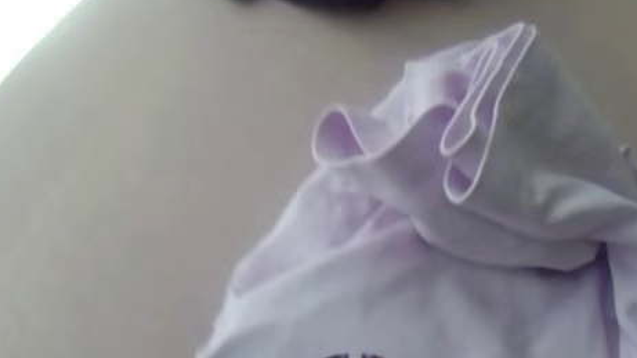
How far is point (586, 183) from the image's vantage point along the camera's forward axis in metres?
0.163

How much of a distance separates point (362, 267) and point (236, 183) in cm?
12.2

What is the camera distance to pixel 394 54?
33.2 cm

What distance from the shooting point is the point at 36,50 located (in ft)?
1.091

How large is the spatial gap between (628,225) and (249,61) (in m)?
0.256

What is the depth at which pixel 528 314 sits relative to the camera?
17.8cm

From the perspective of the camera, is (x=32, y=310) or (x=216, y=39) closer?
(x=32, y=310)

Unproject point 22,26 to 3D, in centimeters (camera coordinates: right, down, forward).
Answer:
(-26.0, -14.2, 34.7)

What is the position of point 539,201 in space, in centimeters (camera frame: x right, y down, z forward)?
(7.8, 0.6, 15.6)

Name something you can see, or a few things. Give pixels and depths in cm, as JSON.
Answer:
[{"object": "shirt", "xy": [469, 304], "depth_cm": 17.9}]

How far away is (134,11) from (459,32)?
256 millimetres

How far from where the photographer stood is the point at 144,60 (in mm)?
324

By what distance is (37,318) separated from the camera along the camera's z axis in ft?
0.781

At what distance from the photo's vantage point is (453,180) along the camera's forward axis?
0.158 metres

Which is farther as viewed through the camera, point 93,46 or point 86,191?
point 93,46

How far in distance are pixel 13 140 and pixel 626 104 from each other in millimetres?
470

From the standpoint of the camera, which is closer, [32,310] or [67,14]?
[32,310]

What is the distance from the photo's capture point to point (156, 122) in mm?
300
